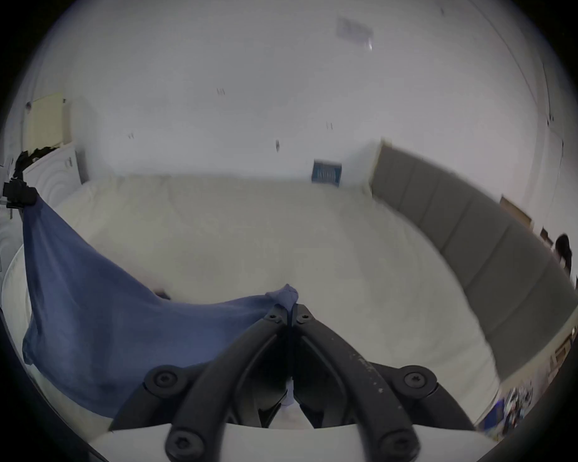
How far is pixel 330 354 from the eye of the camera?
0.190ft

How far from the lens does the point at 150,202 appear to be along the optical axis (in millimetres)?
581

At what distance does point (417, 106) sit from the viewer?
30.43 inches

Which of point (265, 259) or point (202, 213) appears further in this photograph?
point (202, 213)

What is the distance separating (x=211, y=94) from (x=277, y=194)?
2.240ft

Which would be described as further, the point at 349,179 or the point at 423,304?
the point at 349,179

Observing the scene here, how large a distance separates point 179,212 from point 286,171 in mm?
655

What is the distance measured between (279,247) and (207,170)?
30.30 inches

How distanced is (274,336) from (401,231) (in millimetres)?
701

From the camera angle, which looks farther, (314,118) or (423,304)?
(314,118)

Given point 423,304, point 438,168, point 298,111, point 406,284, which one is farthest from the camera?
point 298,111

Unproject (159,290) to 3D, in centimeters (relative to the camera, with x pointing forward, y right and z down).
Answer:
(30.6, -28.2, 12.9)

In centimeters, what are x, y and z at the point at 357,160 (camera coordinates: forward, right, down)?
(99.4, 42.1, -43.9)

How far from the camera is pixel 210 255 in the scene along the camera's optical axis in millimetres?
418

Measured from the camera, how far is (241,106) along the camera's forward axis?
77.4 centimetres

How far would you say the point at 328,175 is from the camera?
3.406ft

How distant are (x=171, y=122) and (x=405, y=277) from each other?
4.268ft

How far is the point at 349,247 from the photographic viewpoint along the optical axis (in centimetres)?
51.4

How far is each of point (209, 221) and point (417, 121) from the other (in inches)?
53.43

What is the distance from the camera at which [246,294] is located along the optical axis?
348mm

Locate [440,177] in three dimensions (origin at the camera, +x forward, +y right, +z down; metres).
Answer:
(0.473, 0.552, -0.196)

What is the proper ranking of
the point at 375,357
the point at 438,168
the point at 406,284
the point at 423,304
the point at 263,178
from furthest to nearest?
the point at 263,178, the point at 438,168, the point at 406,284, the point at 423,304, the point at 375,357

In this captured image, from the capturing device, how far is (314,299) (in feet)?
1.18
